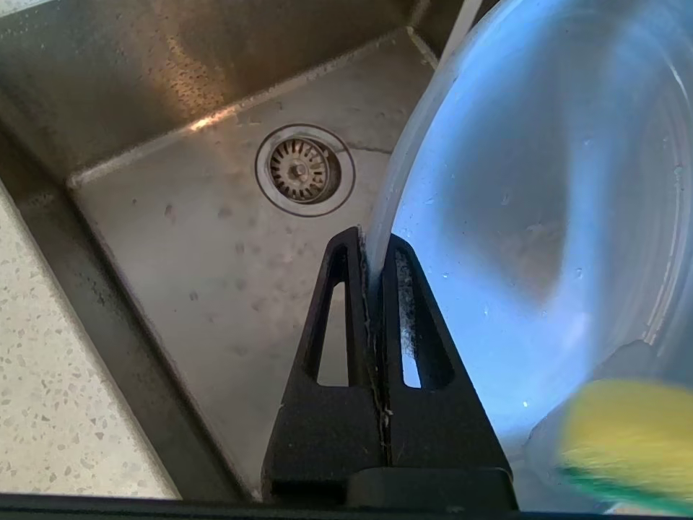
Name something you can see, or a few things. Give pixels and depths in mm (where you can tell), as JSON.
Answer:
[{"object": "plate", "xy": [576, 181]}, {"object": "sink drain", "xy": [303, 170], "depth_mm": 531}]

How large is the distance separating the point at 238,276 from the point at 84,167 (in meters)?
0.189

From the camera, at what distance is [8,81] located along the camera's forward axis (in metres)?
0.329

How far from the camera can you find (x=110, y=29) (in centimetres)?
34.7

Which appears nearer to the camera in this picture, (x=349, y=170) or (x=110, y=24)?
(x=110, y=24)

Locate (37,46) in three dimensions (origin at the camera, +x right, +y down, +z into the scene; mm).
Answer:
(-220, -152, 322)

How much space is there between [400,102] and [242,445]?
434 millimetres

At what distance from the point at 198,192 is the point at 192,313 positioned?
0.129 m

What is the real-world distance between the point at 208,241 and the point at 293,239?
0.292 ft

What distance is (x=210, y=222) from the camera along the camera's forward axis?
48.6 centimetres

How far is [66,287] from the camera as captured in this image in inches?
10.45

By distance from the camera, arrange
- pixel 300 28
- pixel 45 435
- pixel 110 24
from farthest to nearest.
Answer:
pixel 300 28, pixel 110 24, pixel 45 435

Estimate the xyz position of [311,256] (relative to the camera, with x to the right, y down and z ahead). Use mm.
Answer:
(-38, -5, 509)

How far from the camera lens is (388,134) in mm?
576

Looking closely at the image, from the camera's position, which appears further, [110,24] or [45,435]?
[110,24]

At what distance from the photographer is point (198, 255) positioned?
474 mm

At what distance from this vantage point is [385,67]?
598mm

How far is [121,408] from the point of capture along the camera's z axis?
0.233m
